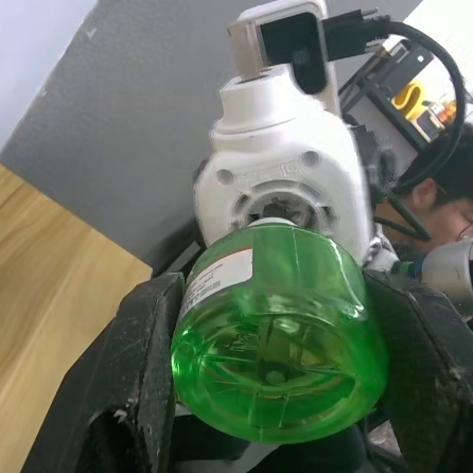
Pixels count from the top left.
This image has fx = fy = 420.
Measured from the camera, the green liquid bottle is 8.0 cm away.
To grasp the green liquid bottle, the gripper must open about 3.9 cm.
